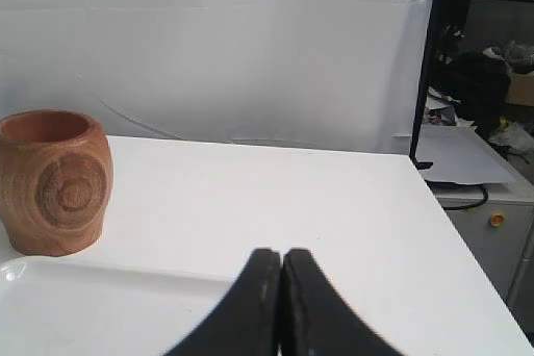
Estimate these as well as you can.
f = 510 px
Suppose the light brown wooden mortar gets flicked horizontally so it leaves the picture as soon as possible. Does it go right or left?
Left
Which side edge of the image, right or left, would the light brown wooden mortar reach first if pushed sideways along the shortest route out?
Left
